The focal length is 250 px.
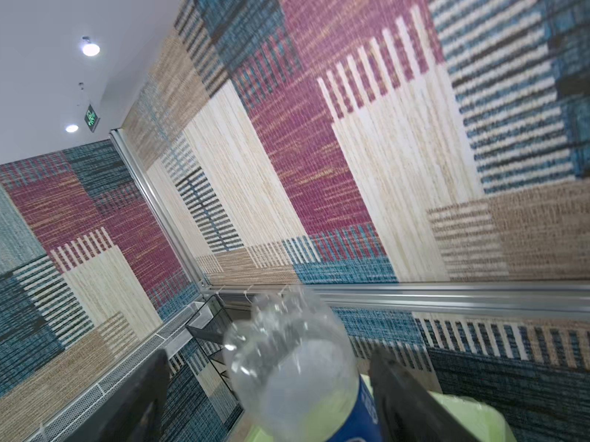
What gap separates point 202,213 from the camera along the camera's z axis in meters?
0.653

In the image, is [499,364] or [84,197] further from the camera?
[84,197]

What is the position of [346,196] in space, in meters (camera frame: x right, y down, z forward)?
(0.080, -0.038, 0.417)

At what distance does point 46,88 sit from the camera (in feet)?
1.372

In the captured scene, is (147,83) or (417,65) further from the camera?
(147,83)

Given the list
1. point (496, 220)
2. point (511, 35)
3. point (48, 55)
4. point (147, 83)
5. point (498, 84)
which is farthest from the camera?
point (147, 83)

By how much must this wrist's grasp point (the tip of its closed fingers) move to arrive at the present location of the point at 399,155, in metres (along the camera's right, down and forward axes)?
(0.148, -0.131, 0.255)

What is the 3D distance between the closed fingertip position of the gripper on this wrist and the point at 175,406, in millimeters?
858

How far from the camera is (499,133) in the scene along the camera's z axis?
0.291 m

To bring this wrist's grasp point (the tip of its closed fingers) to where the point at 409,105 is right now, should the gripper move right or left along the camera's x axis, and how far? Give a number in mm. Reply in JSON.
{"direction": "right", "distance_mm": 147}

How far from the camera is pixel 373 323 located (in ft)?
1.740

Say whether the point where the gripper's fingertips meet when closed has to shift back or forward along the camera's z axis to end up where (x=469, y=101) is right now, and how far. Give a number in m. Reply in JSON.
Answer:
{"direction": "forward", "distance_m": 0.195}

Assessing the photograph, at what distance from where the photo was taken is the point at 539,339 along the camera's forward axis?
0.381m

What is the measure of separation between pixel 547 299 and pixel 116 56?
741 mm

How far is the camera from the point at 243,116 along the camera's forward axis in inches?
17.21

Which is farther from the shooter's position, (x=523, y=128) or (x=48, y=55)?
(x=48, y=55)

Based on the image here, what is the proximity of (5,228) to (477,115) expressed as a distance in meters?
0.888

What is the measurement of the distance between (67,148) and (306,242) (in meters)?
0.684

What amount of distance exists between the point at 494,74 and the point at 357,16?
154 millimetres

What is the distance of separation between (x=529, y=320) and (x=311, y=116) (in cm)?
39.9

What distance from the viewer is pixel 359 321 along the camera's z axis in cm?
54.8

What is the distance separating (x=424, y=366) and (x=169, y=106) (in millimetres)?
727

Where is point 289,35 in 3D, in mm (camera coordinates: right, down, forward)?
(-9, -236, 338)

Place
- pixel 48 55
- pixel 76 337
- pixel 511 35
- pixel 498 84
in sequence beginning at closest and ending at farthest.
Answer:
pixel 511 35 → pixel 498 84 → pixel 48 55 → pixel 76 337

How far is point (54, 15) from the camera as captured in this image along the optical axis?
0.314 m

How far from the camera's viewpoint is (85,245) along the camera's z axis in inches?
24.07

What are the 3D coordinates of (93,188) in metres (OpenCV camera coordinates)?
(-0.569, -0.086, 0.644)
